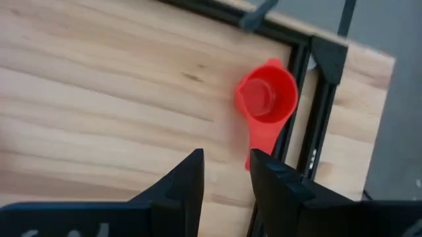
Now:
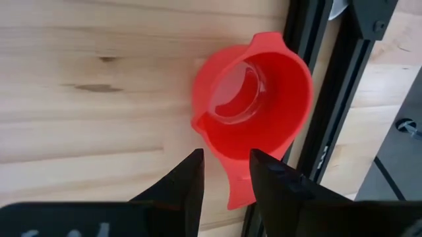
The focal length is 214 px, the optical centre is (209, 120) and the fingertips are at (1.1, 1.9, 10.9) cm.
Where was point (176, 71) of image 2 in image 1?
[229, 79]
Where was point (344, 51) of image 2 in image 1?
[319, 91]
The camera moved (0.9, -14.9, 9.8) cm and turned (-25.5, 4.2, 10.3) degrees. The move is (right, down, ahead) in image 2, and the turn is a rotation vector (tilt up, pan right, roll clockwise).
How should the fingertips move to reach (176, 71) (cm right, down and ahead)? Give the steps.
Same point in image 1: (229, 79)
Lens distortion: small
With the camera's turn undone = (229, 79) rotated by (25.5, -4.2, -10.3) degrees = (196, -39)
Parallax in y = -39 - 71 = -110 px
Pixels from centre = -39 - 120 = -159 px
Depth = (focal length * move down - pixels from centre * move ahead) / parallax = (214 * (-14.9) - (-159) * 9.8) / (-110) = (-3188.6 - (-1558.2)) / (-110) = -1630.4 / (-110) = 14.8 cm
Right of the camera = (x - centre x) * depth / focal length = (176 - 209) * 14.8 / 214 = -2.3 cm
Down from the camera = (y - centre y) * depth / focal length = (71 - 120) * 14.8 / 214 = -3.4 cm
Offset = (right, down, depth) - fingertips = (-2.3, -3.4, 14.8) - (1.1, 1.9, 10.9) = (-3.4, -5.3, 3.9) cm
Is that point where the fingertips would close? no
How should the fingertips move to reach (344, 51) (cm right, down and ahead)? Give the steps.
Same point in image 1: (319, 91)
Lens distortion: small
With the camera's turn undone = (319, 91) rotated by (25.5, -4.2, -10.3) degrees = (302, -39)
Parallax in y = -39 - 51 = -90 px
Pixels from centre = -39 - 120 = -159 px
Depth = (focal length * move down - pixels from centre * move ahead) / parallax = (214 * (-14.9) - (-159) * 9.8) / (-90) = (-3188.6 - (-1558.2)) / (-90) = -1630.4 / (-90) = 18.1 cm
Right of the camera = (x - centre x) * depth / focal length = (344 - 209) * 18.1 / 214 = 11.4 cm
Down from the camera = (y - centre y) * depth / focal length = (51 - 120) * 18.1 / 214 = -5.8 cm
Offset = (right, down, depth) - fingertips = (11.4, -5.8, 18.1) - (1.1, 1.9, 10.9) = (10.3, -7.7, 7.2) cm
Is that point where the fingertips would close? no
